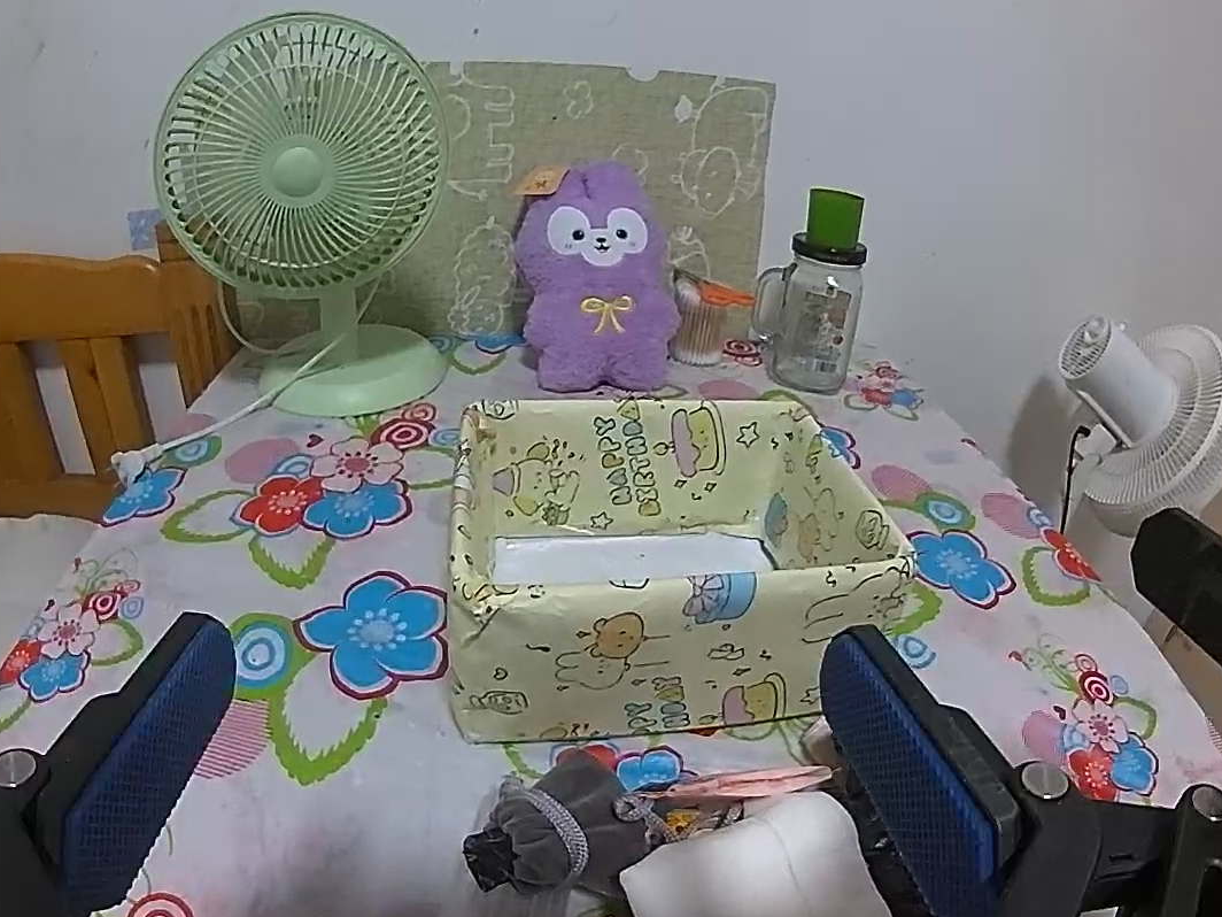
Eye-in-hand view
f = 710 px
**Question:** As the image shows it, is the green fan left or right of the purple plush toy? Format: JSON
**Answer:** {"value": "left"}

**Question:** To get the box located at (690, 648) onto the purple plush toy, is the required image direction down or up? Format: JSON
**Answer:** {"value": "up"}

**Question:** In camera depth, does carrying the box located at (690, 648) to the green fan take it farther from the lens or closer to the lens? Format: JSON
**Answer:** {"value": "farther"}

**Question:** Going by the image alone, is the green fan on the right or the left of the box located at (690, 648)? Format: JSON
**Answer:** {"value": "left"}

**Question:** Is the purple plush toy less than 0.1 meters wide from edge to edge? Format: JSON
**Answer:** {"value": false}

